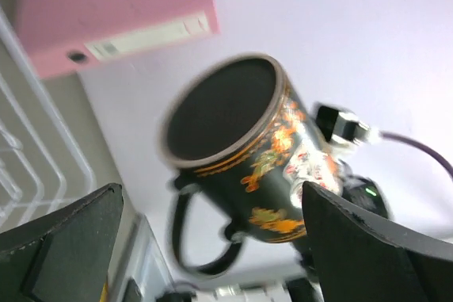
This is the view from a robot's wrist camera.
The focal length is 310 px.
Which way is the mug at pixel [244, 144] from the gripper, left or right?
right

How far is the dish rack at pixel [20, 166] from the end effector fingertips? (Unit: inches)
15.3in

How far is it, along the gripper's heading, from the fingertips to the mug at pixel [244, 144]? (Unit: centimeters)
3.3cm

